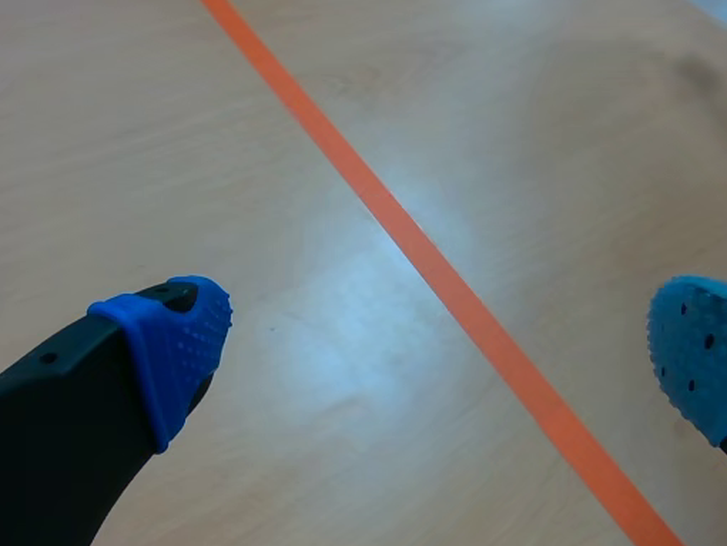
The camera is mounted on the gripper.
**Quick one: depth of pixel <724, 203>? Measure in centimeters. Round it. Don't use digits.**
thirty-six centimetres

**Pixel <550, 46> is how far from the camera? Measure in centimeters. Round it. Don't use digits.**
forty-five centimetres

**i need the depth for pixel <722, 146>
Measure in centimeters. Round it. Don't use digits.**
thirty-nine centimetres

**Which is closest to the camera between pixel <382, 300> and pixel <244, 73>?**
pixel <382, 300>

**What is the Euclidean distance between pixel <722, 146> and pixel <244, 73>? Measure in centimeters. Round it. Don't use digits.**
thirty-five centimetres

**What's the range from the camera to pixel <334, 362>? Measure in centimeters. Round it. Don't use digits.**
twenty-nine centimetres

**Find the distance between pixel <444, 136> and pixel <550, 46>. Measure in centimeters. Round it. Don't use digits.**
fifteen centimetres

